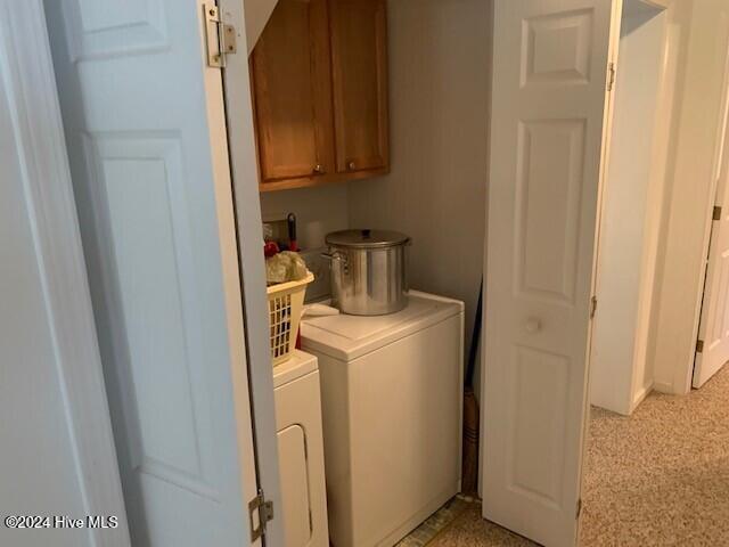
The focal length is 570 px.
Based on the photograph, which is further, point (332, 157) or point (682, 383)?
point (682, 383)

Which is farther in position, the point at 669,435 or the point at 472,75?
the point at 669,435

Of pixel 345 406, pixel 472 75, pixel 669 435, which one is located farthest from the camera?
pixel 669 435

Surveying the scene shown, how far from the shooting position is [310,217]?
2.54 metres

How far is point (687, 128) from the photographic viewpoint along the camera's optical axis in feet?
9.48

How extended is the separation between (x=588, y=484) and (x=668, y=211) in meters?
1.49

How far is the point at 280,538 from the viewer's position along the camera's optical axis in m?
1.02

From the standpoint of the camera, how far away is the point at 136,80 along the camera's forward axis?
0.83 meters

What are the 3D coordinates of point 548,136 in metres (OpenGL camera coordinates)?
(0.58, 0.43, -1.82)

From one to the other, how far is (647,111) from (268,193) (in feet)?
5.89

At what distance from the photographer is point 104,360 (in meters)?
1.04

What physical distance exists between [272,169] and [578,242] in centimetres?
106

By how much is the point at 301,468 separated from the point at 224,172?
4.12ft

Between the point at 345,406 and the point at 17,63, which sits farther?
the point at 345,406

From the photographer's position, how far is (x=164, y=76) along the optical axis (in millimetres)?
789

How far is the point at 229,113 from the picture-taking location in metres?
0.79

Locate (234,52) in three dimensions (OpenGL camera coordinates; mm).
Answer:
(-177, 300, -782)

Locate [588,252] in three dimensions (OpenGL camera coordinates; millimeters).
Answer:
(701, 66, -1800)

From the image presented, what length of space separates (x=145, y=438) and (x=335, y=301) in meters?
1.23

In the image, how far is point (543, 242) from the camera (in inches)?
74.8

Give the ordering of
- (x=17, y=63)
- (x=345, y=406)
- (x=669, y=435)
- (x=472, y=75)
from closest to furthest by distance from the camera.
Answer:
(x=17, y=63) < (x=345, y=406) < (x=472, y=75) < (x=669, y=435)

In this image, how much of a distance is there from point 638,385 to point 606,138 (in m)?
1.95

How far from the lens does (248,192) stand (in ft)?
2.75
